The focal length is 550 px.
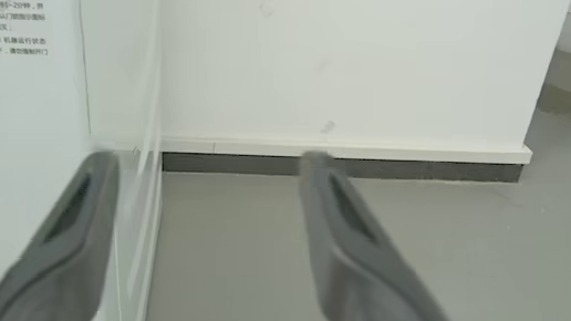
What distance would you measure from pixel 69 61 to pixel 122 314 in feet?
0.925

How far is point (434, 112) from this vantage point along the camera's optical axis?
3.406 ft

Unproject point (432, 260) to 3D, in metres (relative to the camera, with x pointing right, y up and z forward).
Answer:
(0.227, -0.157, 0.911)

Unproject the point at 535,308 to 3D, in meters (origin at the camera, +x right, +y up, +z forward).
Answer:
(0.351, -0.209, 0.840)

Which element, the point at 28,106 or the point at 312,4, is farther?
the point at 312,4

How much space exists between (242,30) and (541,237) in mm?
610

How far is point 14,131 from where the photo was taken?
1.050 feet

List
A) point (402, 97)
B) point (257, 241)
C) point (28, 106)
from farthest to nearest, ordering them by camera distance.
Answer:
point (402, 97) > point (257, 241) > point (28, 106)

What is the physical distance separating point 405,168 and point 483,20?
0.300 meters

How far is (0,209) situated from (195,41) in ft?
2.076

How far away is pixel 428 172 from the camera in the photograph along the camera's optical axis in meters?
1.098

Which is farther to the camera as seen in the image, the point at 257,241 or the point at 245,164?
the point at 245,164

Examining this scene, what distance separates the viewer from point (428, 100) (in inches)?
40.37

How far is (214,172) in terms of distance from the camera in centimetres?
107.2

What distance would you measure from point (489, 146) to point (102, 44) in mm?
885

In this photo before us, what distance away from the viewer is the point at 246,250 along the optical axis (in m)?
0.887

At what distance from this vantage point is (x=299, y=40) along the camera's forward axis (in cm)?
94.7

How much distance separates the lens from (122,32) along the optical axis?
1.418ft

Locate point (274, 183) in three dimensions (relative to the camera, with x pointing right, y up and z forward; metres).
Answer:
(-0.022, -0.043, 1.058)

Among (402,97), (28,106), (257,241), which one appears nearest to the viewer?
(28,106)

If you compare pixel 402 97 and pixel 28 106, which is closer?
pixel 28 106

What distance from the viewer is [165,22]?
911 mm

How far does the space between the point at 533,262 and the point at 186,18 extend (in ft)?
2.249
